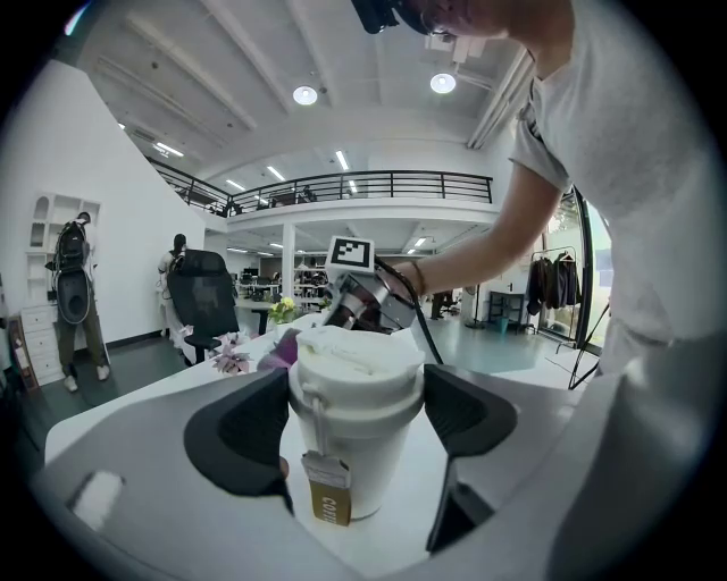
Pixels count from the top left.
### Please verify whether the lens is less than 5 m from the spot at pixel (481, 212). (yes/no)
Yes.

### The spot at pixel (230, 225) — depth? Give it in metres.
4.46

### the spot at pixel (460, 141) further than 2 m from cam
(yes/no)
Yes.

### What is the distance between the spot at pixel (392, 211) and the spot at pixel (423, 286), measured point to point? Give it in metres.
3.96

